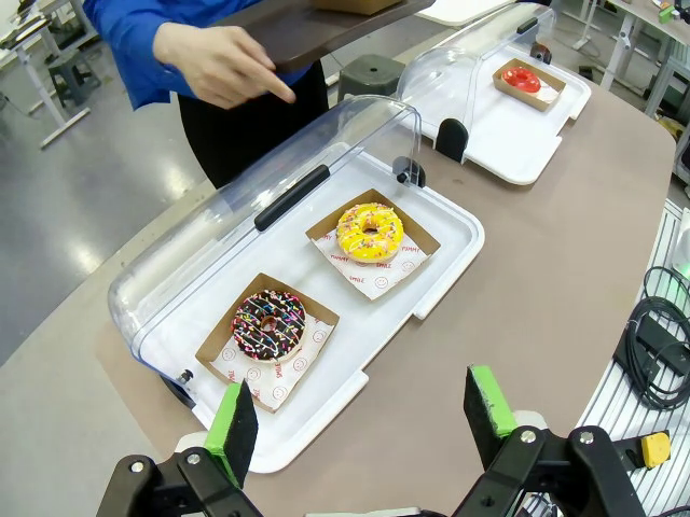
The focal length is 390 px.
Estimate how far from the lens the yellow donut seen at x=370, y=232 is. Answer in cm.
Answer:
55
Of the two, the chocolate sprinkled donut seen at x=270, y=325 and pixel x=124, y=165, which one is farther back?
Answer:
pixel x=124, y=165
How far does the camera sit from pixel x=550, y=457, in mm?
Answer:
87
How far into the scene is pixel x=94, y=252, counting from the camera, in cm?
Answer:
170
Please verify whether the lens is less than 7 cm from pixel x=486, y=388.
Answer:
No.
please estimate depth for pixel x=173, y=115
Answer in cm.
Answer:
223
